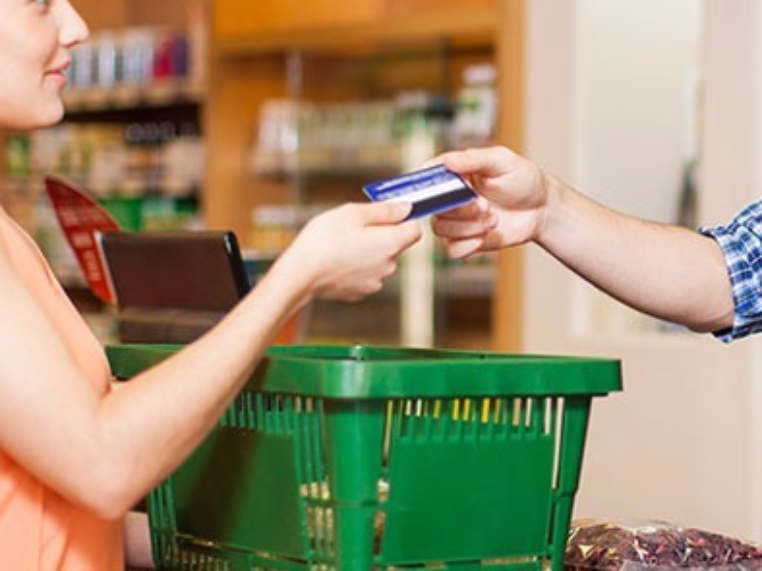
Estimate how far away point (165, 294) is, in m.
3.111
